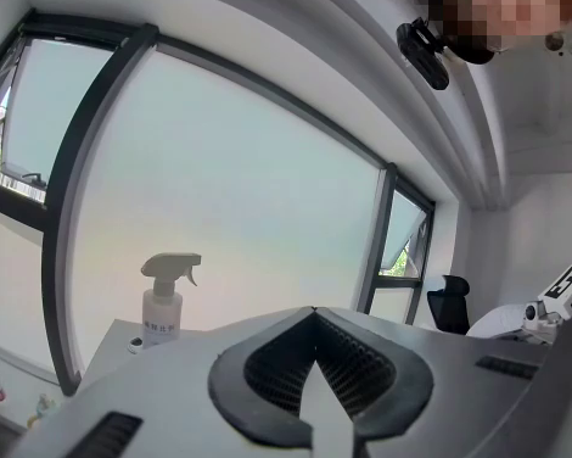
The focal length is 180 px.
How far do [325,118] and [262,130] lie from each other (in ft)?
1.230

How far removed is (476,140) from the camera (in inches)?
29.79

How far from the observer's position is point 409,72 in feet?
1.989

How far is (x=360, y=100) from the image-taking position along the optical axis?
703 mm

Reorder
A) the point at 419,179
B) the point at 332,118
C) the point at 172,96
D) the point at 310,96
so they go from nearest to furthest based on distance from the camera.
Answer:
the point at 172,96 → the point at 310,96 → the point at 332,118 → the point at 419,179

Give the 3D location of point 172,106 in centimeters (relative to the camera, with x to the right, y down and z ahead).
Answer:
(-51.7, -52.2, 66.4)

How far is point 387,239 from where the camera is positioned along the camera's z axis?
4.667 ft

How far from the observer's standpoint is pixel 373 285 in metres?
1.118

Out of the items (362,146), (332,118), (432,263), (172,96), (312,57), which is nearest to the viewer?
(312,57)

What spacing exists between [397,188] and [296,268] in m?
1.060

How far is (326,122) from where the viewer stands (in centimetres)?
92.6

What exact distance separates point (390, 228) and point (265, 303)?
1.180 meters

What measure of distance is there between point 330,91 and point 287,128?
0.288 metres

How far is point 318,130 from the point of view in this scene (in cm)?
98.1

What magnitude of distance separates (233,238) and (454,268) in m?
1.957

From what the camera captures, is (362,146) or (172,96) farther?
(362,146)

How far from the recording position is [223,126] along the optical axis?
769 mm

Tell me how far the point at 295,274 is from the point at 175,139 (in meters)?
0.856

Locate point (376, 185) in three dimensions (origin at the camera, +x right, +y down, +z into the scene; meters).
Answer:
(0.660, -0.318, 1.217)

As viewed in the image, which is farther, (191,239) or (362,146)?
(362,146)

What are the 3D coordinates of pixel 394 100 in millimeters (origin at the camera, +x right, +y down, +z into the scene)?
(583, -719, 770)

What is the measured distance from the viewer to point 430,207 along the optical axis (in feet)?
4.850

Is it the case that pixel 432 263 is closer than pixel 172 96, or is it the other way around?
pixel 172 96
